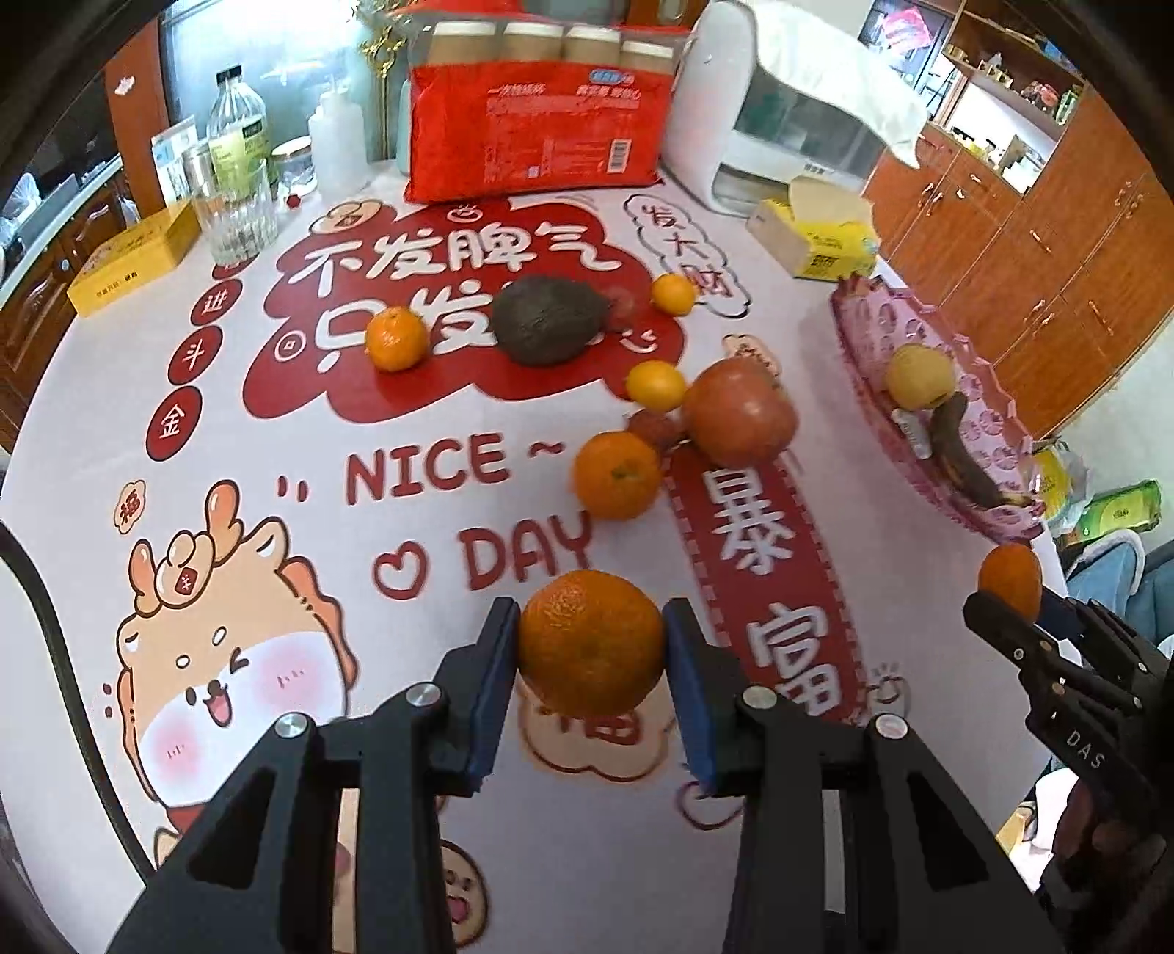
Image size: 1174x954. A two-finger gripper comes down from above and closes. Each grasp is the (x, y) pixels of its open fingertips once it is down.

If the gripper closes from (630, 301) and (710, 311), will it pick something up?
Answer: Yes

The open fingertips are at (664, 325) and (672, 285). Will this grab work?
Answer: Yes

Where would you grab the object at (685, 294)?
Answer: [[638, 288], [702, 318]]

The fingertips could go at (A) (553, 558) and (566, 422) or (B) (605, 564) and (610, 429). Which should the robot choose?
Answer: B

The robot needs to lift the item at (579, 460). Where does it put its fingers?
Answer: [[552, 463], [666, 518]]

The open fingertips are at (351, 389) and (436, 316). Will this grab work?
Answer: Yes

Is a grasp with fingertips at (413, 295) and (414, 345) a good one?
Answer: No

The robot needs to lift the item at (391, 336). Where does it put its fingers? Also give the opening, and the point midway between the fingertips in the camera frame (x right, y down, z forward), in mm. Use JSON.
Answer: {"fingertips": [[356, 360], [444, 348]], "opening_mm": 58, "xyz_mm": [-116, -91, 258]}

